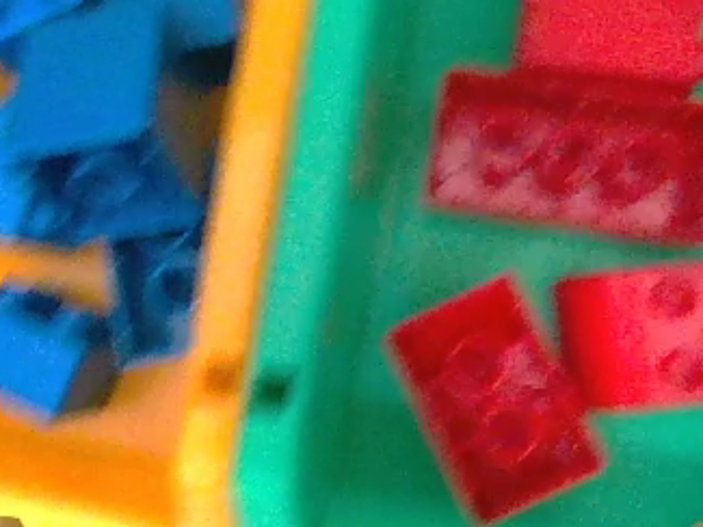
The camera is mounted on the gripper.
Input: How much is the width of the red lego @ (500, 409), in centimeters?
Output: 3.4 centimeters
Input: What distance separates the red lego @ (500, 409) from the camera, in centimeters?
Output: 18.8 centimeters
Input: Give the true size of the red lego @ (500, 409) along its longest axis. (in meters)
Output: 0.048 meters
